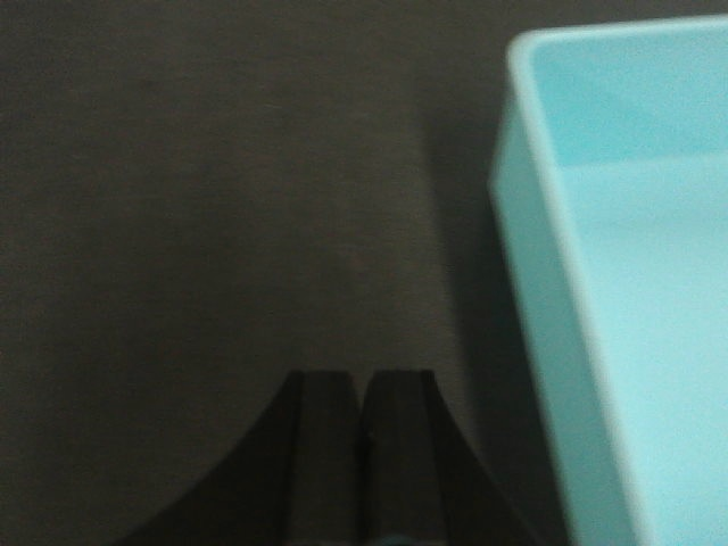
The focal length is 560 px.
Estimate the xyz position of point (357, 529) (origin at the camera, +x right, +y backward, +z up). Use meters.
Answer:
(0.001, -0.073, -0.036)

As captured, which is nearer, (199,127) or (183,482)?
(183,482)

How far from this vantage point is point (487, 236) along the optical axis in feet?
1.04

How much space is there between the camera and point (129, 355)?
30.1 cm

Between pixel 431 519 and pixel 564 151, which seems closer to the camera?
pixel 431 519

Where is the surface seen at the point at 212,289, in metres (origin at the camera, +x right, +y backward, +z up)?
(-0.077, -0.311, -0.022)

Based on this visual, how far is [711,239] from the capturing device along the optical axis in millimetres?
306

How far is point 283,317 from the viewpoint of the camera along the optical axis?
0.991ft

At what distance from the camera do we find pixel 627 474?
0.629ft

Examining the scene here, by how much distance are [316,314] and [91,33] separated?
259 mm

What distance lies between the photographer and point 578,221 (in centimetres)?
31.6

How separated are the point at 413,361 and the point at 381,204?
0.09 meters

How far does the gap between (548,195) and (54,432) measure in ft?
0.88

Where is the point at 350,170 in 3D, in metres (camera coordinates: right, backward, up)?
(0.000, -0.339, 0.048)

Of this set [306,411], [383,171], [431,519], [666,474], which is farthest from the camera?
[383,171]

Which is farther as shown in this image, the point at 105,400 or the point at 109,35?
the point at 109,35

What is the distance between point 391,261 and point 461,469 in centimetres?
23.3

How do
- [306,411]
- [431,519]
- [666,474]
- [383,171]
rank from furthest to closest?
[383,171]
[666,474]
[306,411]
[431,519]

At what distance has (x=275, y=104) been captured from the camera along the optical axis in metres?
0.36

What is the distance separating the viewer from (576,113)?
0.28 m

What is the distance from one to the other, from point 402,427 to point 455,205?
0.25 meters

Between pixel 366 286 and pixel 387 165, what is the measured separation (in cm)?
7.8

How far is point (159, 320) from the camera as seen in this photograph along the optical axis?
307mm
